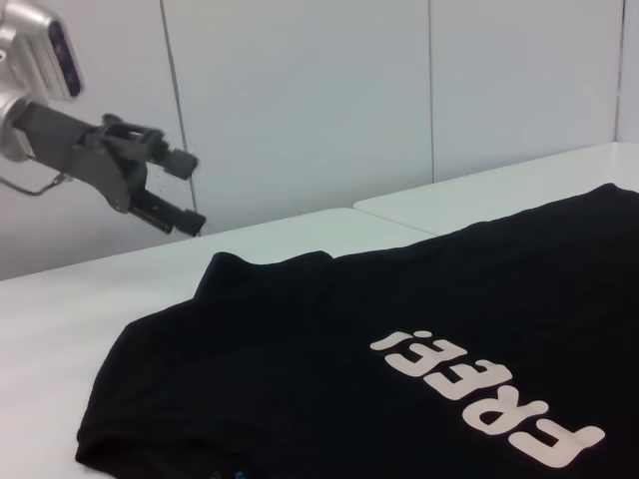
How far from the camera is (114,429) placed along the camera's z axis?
36.7 centimetres

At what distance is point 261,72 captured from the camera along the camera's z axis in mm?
843

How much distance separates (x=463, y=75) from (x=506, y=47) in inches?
3.49

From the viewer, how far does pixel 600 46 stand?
1.057m

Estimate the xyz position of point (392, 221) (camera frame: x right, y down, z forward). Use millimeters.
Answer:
(87, -26, 784)

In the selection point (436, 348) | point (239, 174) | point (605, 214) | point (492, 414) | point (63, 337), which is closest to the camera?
point (492, 414)

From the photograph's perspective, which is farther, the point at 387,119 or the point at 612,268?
the point at 387,119

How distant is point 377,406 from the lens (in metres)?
0.373

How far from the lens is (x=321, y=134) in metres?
0.903

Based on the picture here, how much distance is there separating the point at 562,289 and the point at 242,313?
27.2cm

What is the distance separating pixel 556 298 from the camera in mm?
499

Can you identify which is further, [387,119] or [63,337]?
[387,119]

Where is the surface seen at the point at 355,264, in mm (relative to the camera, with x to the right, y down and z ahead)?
(30, 23, 596)

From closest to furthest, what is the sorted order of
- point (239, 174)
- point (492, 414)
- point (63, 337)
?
point (492, 414)
point (63, 337)
point (239, 174)

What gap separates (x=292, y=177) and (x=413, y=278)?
0.385m

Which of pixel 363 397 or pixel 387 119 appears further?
pixel 387 119

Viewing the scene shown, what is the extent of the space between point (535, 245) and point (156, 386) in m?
0.397

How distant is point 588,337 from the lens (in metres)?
0.432

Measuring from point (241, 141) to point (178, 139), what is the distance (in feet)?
0.287

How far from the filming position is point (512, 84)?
1.011 metres

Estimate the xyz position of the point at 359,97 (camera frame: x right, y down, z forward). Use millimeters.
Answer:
(51, -217, 911)

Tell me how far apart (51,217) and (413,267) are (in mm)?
479

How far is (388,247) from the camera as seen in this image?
2.232 ft
